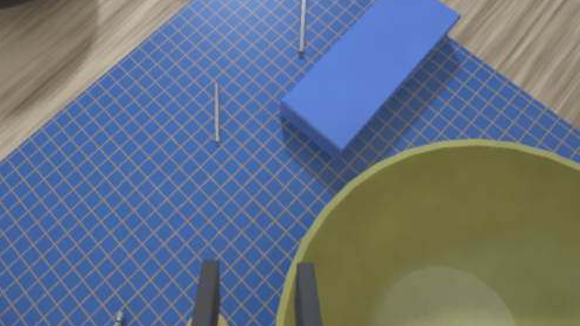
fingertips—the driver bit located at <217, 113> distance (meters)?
Estimated at 0.162 meters.
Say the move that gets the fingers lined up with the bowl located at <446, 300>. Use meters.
0.099 meters to the right and 0.095 meters down in the end effector's frame.
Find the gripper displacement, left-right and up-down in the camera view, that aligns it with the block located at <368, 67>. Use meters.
The offset is 0.063 meters to the right and 0.010 meters up.
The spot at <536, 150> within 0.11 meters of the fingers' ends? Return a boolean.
False
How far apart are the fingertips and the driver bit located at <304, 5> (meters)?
The gap is 0.217 meters.
